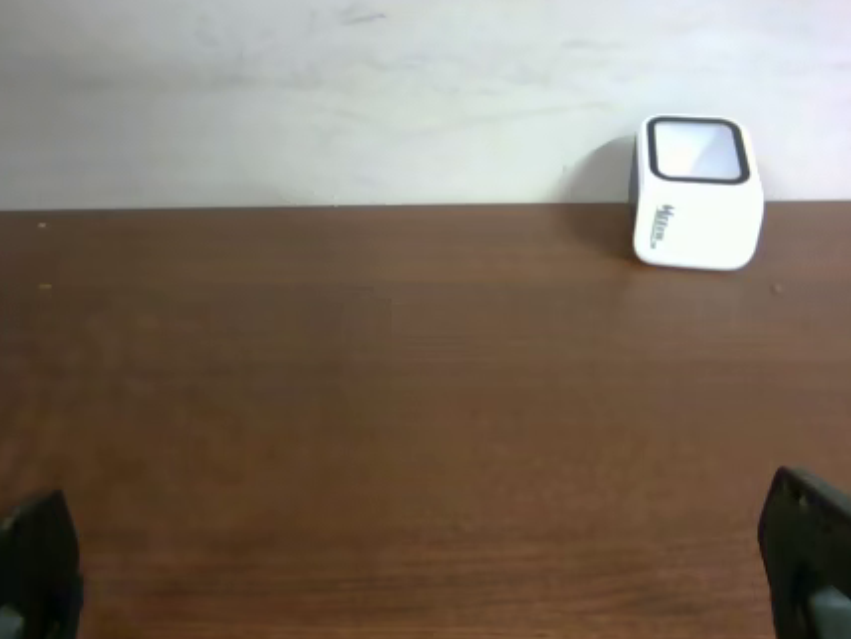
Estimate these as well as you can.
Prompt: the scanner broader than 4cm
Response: yes

